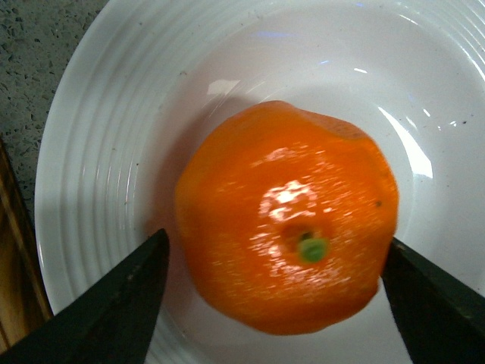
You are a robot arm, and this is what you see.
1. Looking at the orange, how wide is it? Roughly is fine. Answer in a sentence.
In reality, the orange is 66 mm wide.
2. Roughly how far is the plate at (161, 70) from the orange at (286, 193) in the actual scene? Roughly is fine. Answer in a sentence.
The Euclidean distance from the plate at (161, 70) to the orange at (286, 193) measures 60 mm.
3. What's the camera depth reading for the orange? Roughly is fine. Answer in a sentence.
The orange has a depth from the camera of 81 mm.
